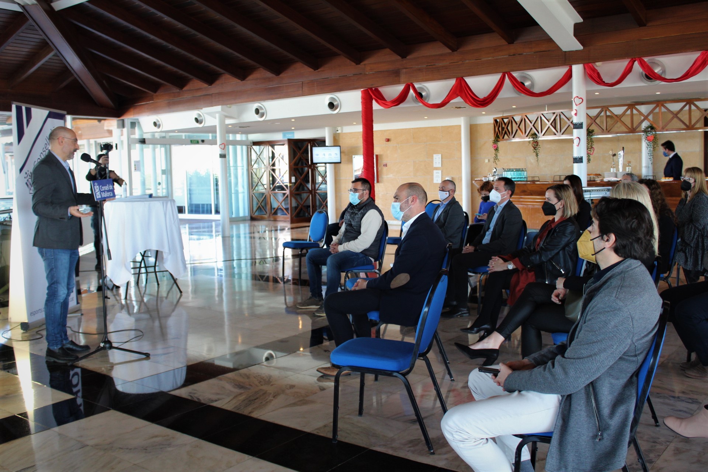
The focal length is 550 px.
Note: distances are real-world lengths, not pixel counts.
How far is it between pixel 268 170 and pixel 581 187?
1371cm

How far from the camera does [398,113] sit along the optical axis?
40.5 feet

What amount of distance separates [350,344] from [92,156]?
14.9 m

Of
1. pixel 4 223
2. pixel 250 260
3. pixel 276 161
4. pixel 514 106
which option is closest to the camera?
pixel 4 223

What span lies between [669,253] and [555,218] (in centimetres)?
100

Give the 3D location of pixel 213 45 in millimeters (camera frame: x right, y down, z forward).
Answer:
(-2625, -3570, 10352)

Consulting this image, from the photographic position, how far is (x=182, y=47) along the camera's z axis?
9969 mm

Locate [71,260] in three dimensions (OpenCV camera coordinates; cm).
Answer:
(-207, 18, 405)

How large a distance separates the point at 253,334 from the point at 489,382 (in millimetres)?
2801

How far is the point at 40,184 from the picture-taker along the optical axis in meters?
3.82

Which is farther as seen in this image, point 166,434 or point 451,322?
point 451,322

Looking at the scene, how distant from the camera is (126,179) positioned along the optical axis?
14258mm

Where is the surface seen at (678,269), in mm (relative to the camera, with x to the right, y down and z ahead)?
(3056, 311, 5207)

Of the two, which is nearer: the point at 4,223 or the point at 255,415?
the point at 255,415

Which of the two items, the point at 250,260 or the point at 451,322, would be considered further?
the point at 250,260

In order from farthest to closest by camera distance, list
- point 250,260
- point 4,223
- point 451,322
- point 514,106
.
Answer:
1. point 514,106
2. point 250,260
3. point 4,223
4. point 451,322

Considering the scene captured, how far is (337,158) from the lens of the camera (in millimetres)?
15469

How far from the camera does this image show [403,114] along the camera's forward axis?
41.3ft

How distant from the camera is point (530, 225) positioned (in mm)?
11117

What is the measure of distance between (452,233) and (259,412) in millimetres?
2911

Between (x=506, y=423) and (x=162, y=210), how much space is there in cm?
517

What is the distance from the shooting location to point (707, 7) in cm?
698

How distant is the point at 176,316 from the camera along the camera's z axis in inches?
205
